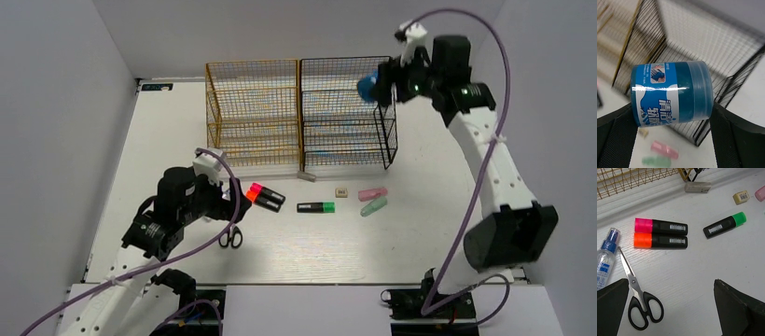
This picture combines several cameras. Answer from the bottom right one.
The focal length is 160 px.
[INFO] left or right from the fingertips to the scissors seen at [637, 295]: Left
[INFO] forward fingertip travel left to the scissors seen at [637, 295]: 2.3 inches
